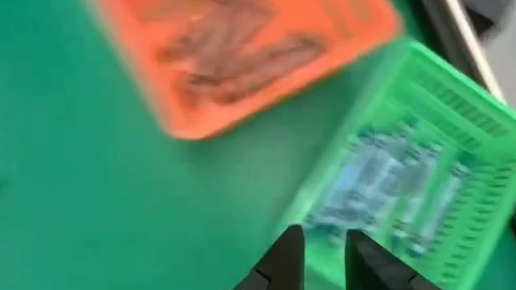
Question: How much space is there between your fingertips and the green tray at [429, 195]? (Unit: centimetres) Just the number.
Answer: 17.1

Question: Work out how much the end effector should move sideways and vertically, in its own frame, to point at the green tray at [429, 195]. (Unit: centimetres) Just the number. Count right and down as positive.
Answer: 9.0, 4.0

